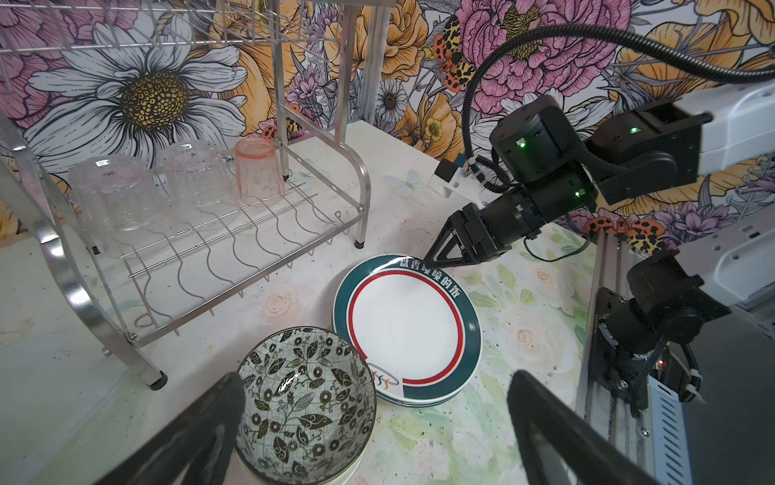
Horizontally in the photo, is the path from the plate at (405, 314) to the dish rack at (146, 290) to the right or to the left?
Left.
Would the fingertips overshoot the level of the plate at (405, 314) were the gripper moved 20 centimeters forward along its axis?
No.
